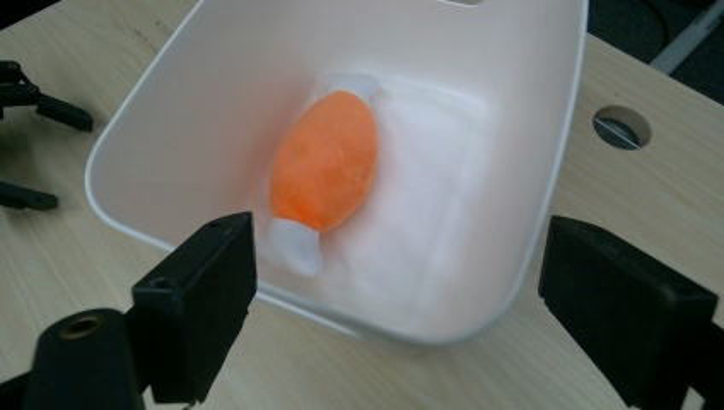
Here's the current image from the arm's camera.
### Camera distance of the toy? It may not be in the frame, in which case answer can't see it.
263mm

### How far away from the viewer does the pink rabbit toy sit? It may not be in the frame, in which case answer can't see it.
can't see it

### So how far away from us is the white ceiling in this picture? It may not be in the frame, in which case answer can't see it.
can't see it

